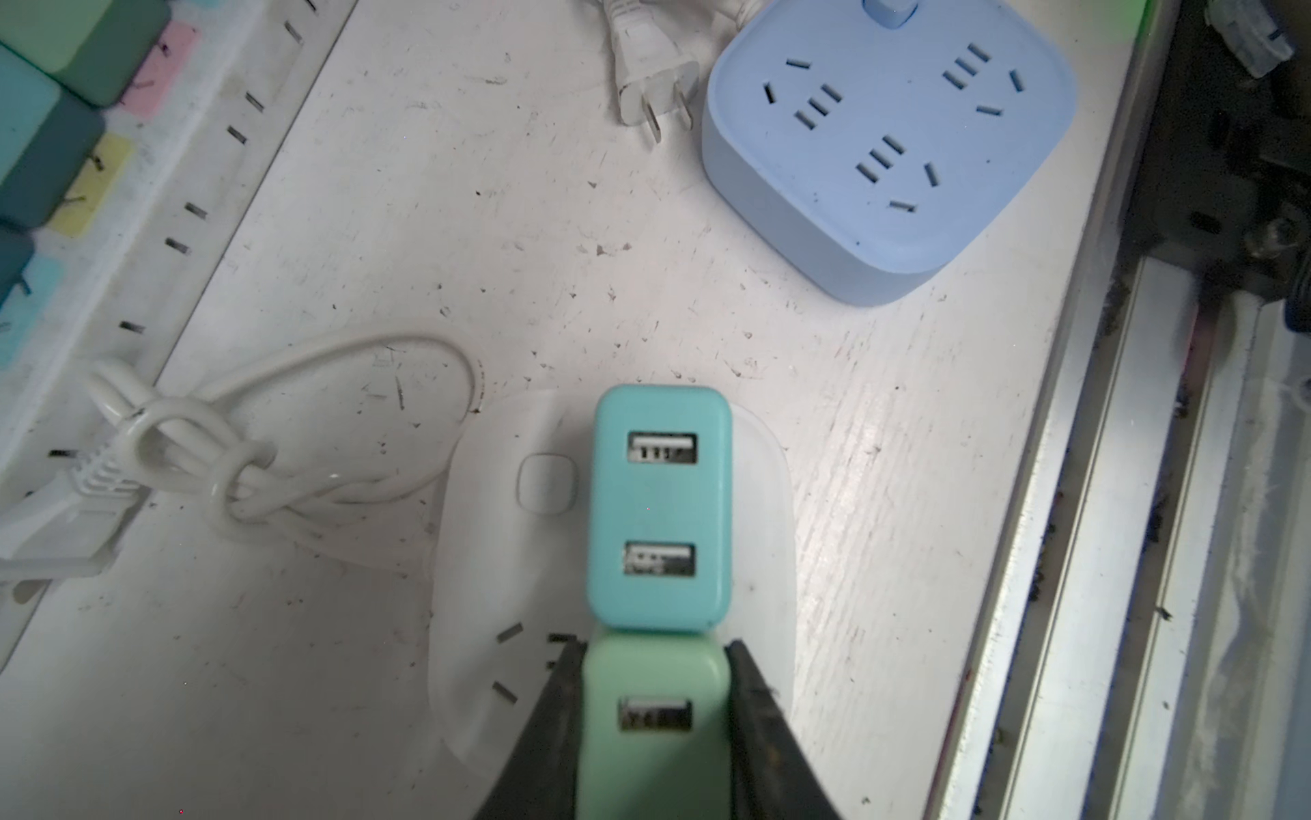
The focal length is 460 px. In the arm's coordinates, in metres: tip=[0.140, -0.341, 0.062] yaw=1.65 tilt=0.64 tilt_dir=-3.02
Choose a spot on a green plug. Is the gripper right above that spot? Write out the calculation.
Green plug: pixel (653, 709)
Where the gripper would land: (648, 666)
Error right in the image ≈ 0.002 m
Error up in the image ≈ -0.001 m
Image right, in the arm's axes = (cos(yaw), sin(yaw)) = (cos(1.65), sin(1.65)) = (-0.079, 0.997)
Image up, in the arm's axes = (-sin(yaw), cos(yaw)) = (-0.997, -0.079)
Move = error right * image right + error up * image up = 0.002 * (-0.079, 0.997) + (-0.001) * (-0.997, -0.079) = (0.001, 0.002) m
Goal = tip + move = (0.140, -0.341) + (0.001, 0.002) = (0.141, -0.339) m
Length of the move = sqrt(0.001^2 + 0.002^2) = 0.002 m
Lined up (within 0.02 m)? 0.002 < 0.02, so yes
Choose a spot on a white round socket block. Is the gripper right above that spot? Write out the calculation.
White round socket block: pixel (497, 568)
Where the gripper would land: (648, 666)
Error right in the image ≈ -0.042 m
Error up in the image ≈ 0.013 m
Image right, in the arm's axes = (cos(yaw), sin(yaw)) = (cos(1.65), sin(1.65)) = (-0.079, 0.997)
Image up, in the arm's axes = (-sin(yaw), cos(yaw)) = (-0.997, -0.079)
Move = error right * image right + error up * image up = -0.042 * (-0.079, 0.997) + 0.013 * (-0.997, -0.079) = (-0.010, -0.043) m
Goal = tip + move = (0.140, -0.341) + (-0.010, -0.043) = (0.130, -0.384) m
Length of the move = sqrt((-0.010)^2 + (-0.043)^2) = 0.044 m
Lined up (within 0.02 m)? 0.044 >= 0.02, so no
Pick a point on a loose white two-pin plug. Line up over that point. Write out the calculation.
Loose white two-pin plug: pixel (649, 93)
Where the gripper would land: (648, 666)
Error right in the image ≈ 0.000 m
Error up in the image ≈ 0.167 m
Image right, in the arm's axes = (cos(yaw), sin(yaw)) = (cos(1.65), sin(1.65)) = (-0.079, 0.997)
Image up, in the arm's axes = (-sin(yaw), cos(yaw)) = (-0.997, -0.079)
Move = error right * image right + error up * image up = 0.000 * (-0.079, 0.997) + 0.167 * (-0.997, -0.079) = (-0.166, -0.013) m
Goal = tip + move = (0.140, -0.341) + (-0.166, -0.013) = (-0.026, -0.354) m
Length of the move = sqrt((-0.166)^2 + (-0.013)^2) = 0.167 m
Lined up before the move (within 0.02 m)? 0.167 >= 0.02, so no
